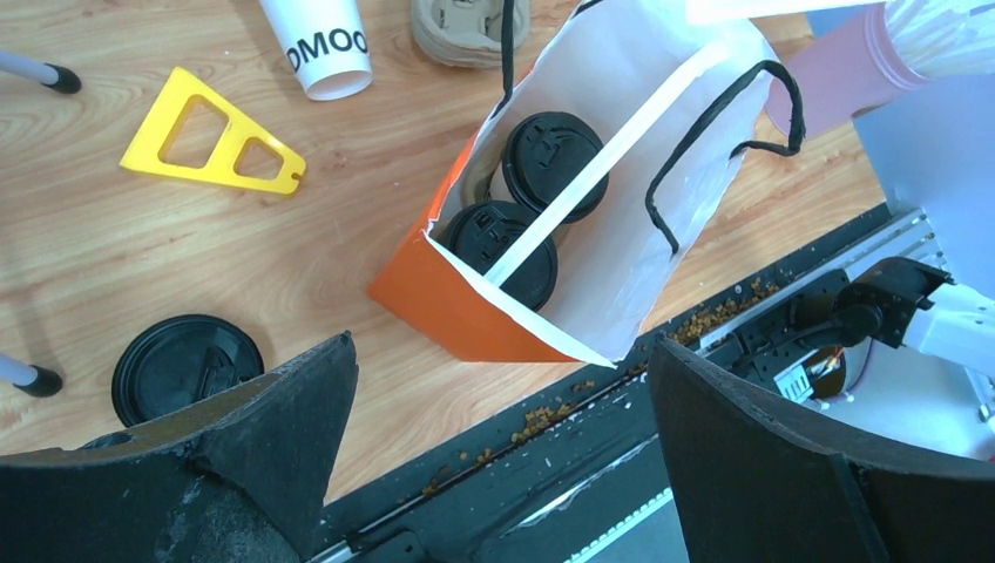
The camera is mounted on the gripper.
camera depth of the bag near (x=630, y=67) (m) = 0.352
tool tip to the yellow triangle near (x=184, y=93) along axis (m) = 0.302
measured fingertip distance to the black lid near (x=191, y=357) (m) = 0.312
hand lateral shift for the yellow triangle (m) = 0.264 to the left
the bag left/right of gripper = right
